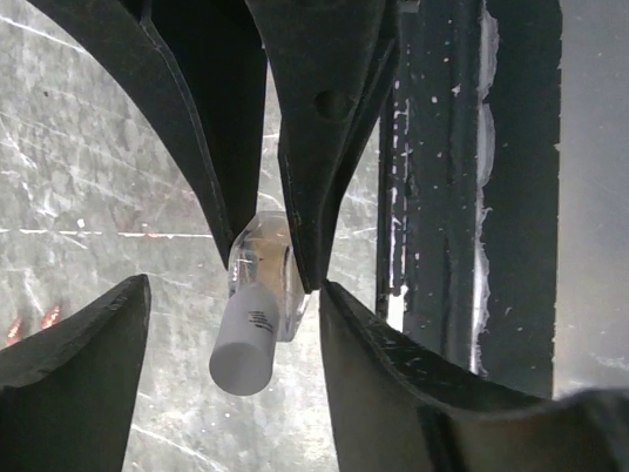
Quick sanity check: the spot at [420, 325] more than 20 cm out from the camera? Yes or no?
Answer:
Yes.
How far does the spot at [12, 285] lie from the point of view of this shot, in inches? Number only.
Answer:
17
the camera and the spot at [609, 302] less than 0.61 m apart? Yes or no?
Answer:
Yes.
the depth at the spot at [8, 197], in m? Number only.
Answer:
0.43
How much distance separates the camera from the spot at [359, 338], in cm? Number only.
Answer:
10
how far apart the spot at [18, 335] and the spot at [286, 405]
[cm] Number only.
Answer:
25
